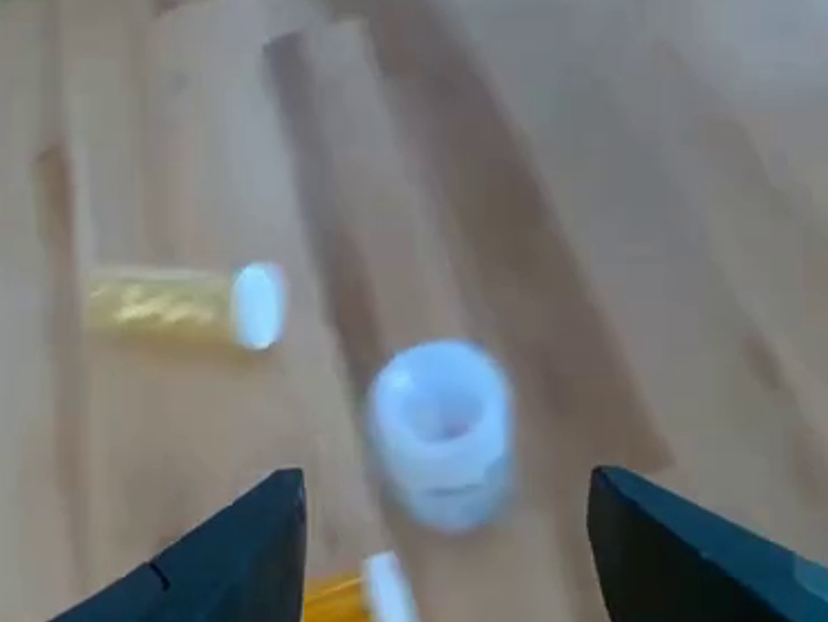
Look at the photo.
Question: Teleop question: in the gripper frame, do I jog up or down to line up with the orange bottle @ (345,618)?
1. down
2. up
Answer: 1

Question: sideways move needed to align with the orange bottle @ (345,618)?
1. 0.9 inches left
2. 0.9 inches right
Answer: 1

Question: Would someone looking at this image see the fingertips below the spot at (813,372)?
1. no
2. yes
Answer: 2

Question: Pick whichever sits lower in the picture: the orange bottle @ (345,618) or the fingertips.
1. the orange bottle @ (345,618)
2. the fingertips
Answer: 1

